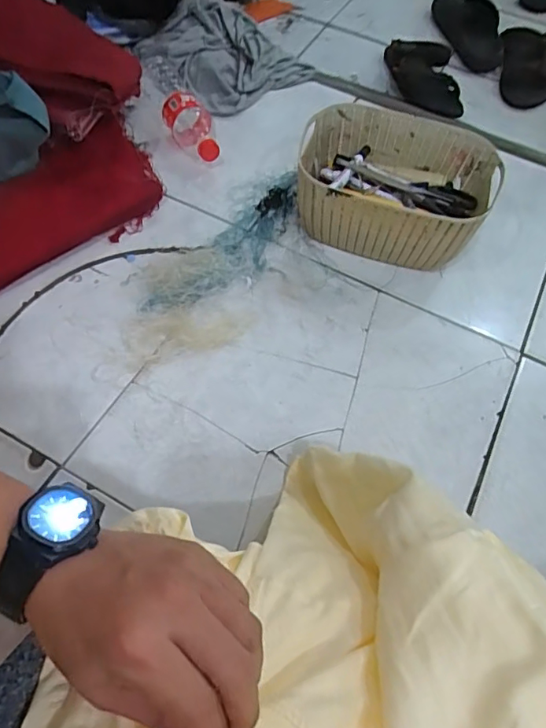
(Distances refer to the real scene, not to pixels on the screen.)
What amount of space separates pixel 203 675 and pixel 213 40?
975 mm

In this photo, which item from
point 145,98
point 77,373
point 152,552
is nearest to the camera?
point 152,552

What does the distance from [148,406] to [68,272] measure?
228 mm

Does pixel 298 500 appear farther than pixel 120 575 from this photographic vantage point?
Yes

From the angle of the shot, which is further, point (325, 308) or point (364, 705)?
point (325, 308)

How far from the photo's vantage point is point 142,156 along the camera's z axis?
750 mm

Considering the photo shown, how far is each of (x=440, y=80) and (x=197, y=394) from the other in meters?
0.86

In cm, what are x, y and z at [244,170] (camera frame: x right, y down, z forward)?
(-4.5, -30.0, 78.1)

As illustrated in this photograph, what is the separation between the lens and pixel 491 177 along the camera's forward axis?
0.67 meters

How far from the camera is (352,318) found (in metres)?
0.65

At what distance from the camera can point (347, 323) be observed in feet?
2.13

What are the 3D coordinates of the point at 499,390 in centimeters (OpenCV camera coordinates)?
(27.5, 3.2, 60.9)

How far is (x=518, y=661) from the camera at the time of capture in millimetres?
294

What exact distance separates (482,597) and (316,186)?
0.47 meters

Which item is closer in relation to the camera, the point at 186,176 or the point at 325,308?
the point at 325,308

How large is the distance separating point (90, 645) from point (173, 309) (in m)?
0.46

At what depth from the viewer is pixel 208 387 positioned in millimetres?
594

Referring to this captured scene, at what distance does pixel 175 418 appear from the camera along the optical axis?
56.9cm

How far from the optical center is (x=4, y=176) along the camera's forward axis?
60.9cm

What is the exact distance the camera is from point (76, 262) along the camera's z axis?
2.193ft

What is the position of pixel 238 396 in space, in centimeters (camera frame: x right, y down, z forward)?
(-4.0, 3.8, 59.2)

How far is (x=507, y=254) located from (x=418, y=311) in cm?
17.8

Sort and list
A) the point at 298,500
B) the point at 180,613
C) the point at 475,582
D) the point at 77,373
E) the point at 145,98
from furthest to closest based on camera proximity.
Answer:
the point at 145,98 → the point at 77,373 → the point at 298,500 → the point at 475,582 → the point at 180,613
